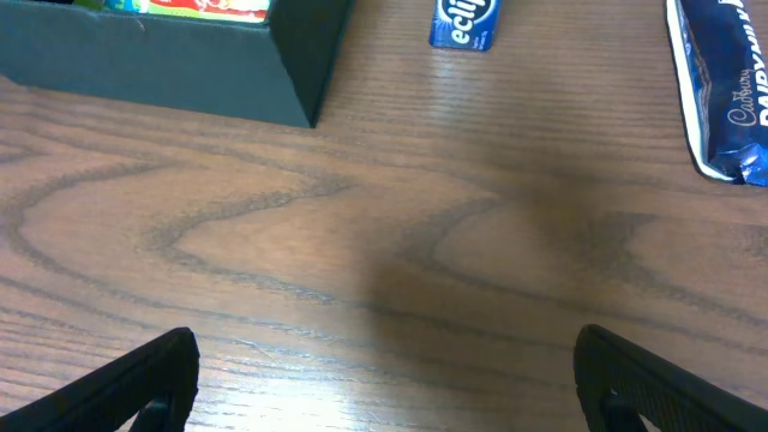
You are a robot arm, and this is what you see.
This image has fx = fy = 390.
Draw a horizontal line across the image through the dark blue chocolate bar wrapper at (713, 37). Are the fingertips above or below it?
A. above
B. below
B
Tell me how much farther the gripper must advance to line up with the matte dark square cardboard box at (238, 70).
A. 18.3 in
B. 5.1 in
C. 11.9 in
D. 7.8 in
B
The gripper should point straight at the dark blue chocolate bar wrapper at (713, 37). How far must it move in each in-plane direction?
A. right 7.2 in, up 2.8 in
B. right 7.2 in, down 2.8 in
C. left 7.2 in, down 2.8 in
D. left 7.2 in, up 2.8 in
A
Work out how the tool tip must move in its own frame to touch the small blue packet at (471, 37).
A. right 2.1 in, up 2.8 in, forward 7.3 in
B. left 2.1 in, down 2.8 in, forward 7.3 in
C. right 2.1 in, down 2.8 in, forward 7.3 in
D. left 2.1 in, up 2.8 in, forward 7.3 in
A
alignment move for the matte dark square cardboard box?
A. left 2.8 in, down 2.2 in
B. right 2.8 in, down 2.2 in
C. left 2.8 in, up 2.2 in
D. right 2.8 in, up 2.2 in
C
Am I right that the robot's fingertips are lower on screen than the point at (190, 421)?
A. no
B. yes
A
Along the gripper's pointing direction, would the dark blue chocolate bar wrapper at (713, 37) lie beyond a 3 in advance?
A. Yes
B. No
A
